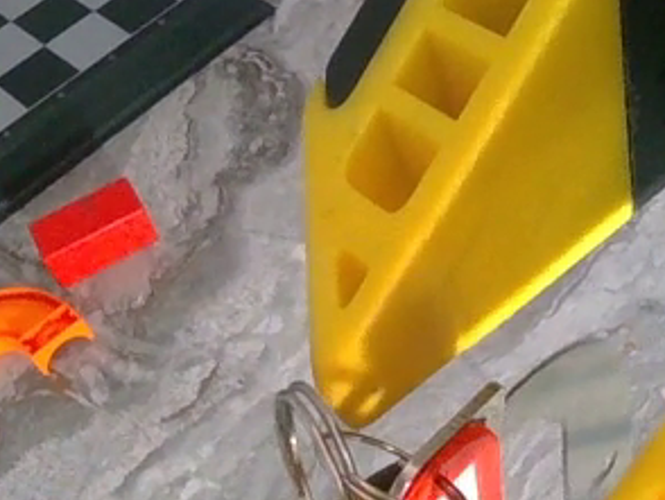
Quick one: depth of the checkerboard at column 7, row 71? In cm, please. Number only.

54.6

Quick one: depth of the red block at column 98, row 229? In cm, please. Number only.

47.7

Find the true width of the red block at column 98, row 229. In cm, please. Number only.

3.9

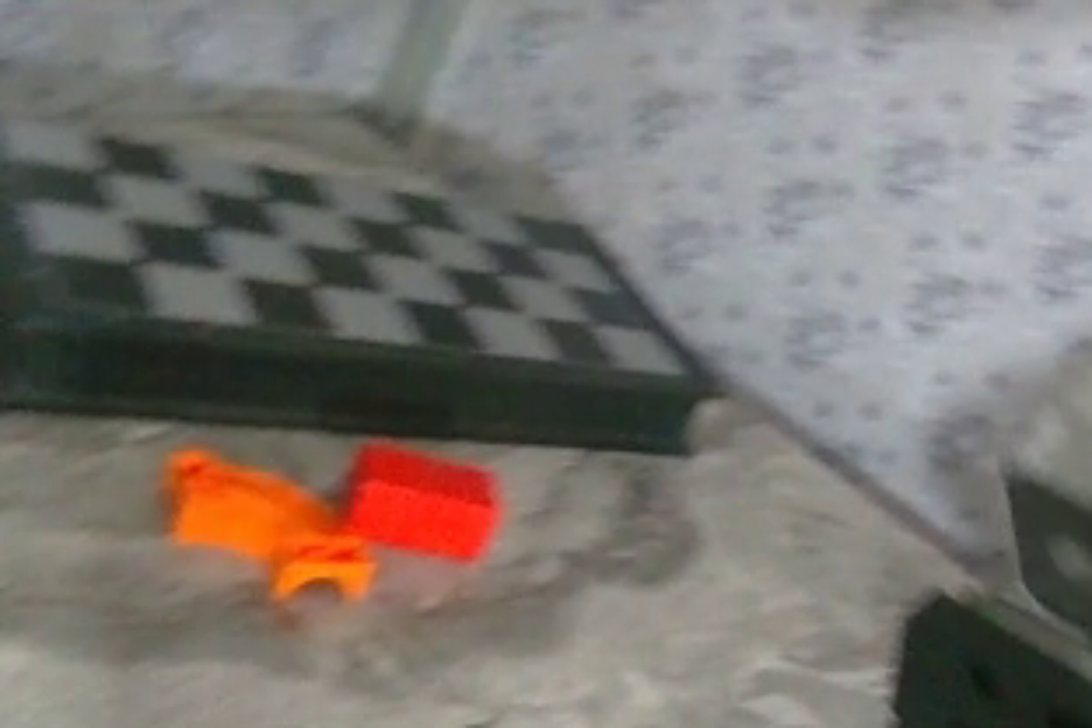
Quick one: depth of the red block at column 414, row 502? In cm, please. Number only.

55.8

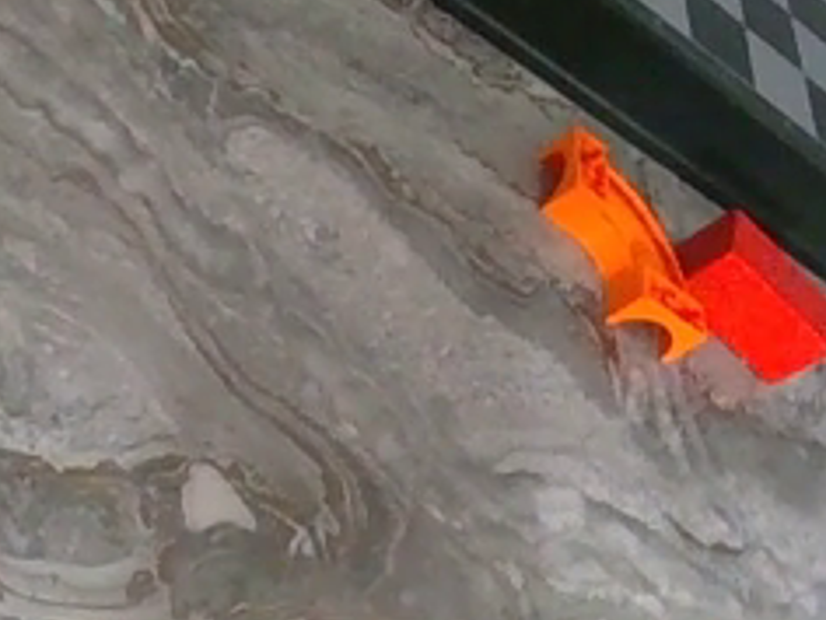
Quick one: depth of the red block at column 757, row 295? In cm, please. Number only.

50.6

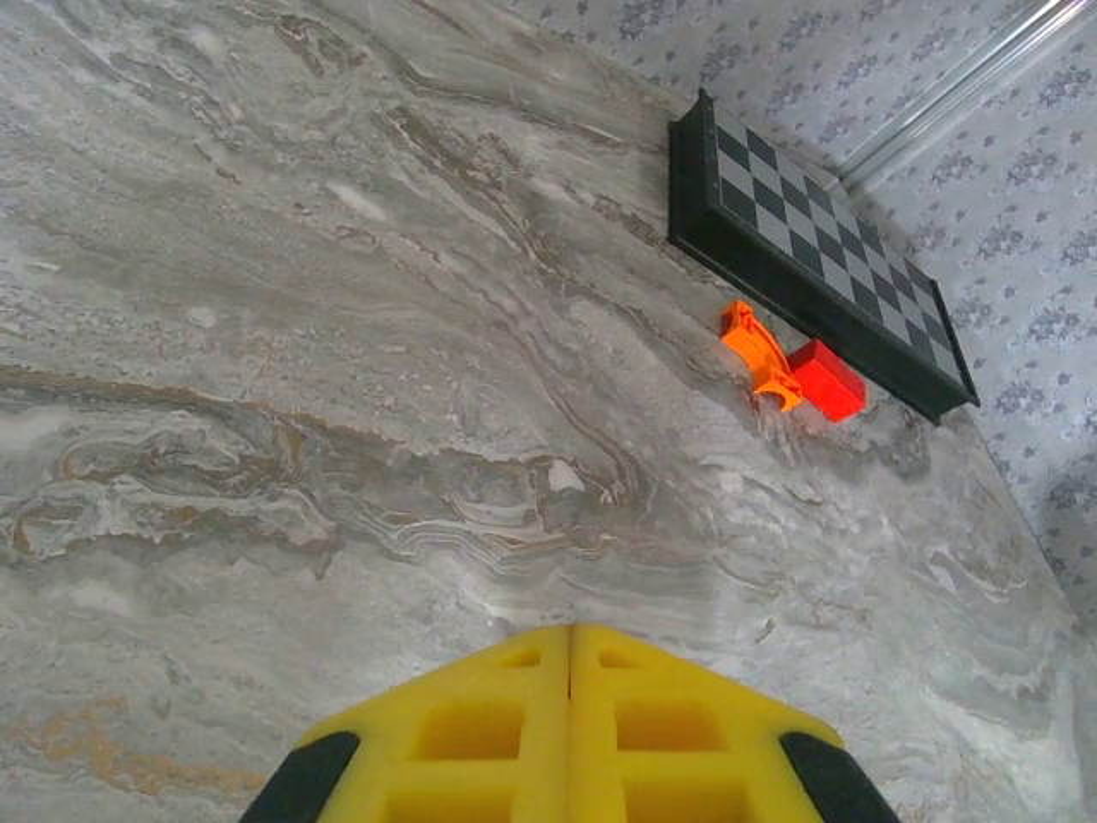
Quick one: depth of the red block at column 832, row 386? In cm, please. Number only.

51.4

